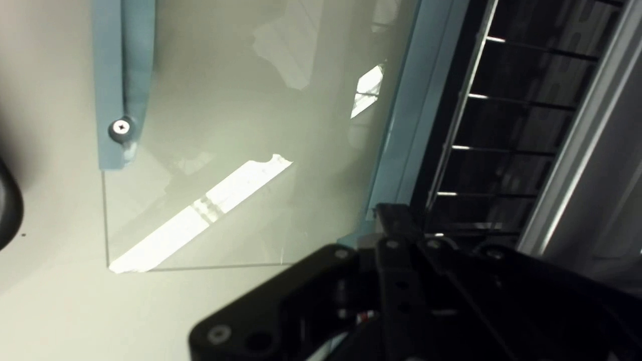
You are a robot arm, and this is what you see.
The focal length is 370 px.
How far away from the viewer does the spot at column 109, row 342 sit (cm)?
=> 24.8 cm.
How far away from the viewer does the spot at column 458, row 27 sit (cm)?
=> 17.6 cm.
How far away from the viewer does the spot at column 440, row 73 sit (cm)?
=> 18.3 cm.
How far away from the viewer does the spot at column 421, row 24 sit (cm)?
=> 17.1 cm.
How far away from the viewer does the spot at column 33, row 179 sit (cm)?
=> 19.1 cm.
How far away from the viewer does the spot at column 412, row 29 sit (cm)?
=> 17.1 cm.
